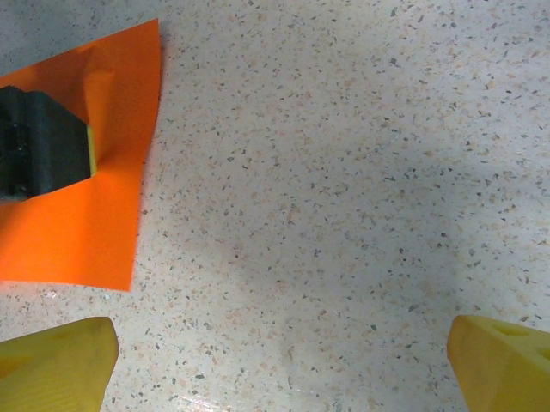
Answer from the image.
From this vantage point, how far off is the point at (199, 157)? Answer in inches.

Approximately 8.7 inches

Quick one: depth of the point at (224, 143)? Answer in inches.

Approximately 8.5 inches

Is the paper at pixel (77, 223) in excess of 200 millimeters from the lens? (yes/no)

Yes

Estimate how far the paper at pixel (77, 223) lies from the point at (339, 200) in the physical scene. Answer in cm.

Approximately 19.3 centimeters

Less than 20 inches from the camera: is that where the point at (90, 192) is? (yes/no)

Yes

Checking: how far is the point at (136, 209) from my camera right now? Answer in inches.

Approximately 9.1 inches

